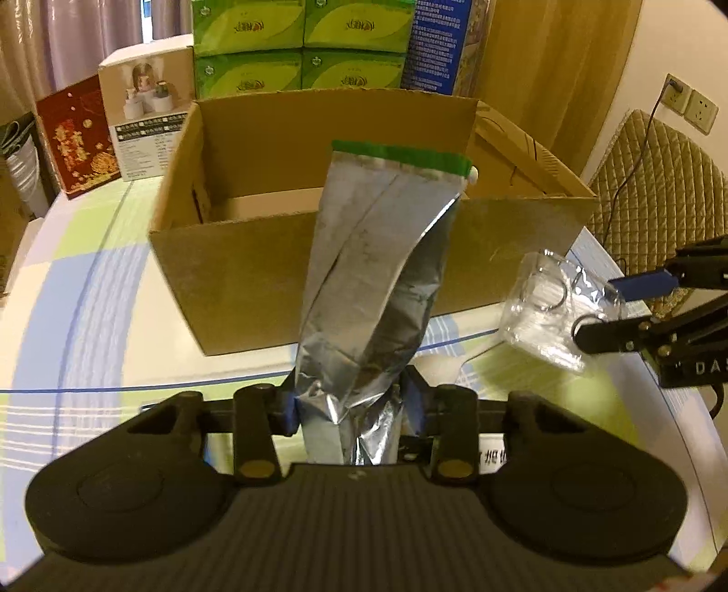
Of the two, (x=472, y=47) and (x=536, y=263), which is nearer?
(x=536, y=263)

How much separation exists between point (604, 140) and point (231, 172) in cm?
87.1

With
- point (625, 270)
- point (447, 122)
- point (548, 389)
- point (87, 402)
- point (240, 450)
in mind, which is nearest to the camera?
point (240, 450)

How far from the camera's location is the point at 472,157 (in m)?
0.376

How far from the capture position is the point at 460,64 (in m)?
0.360

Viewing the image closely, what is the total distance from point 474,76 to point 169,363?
2.021 ft

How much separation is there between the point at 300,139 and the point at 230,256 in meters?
0.198

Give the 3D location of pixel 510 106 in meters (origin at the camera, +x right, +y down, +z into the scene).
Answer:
(0.307, -0.361, 0.552)

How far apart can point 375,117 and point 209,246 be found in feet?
0.802

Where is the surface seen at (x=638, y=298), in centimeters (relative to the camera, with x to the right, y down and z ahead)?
(19.0, 0.7, 16.8)

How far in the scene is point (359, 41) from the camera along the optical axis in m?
0.307

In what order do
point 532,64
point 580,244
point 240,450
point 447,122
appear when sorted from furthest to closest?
point 532,64
point 580,244
point 447,122
point 240,450

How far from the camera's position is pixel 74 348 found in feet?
0.708

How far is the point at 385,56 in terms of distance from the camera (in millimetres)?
331

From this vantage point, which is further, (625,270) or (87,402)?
(625,270)

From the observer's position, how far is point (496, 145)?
0.328 m

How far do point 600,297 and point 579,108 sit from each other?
693 mm

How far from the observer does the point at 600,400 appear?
0.237 m

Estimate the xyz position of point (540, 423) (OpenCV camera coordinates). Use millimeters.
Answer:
(49, 36, 75)

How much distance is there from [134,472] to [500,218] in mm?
219

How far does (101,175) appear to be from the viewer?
0.349m

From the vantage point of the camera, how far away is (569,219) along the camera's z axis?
225 mm

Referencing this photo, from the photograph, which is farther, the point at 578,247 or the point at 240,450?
the point at 578,247
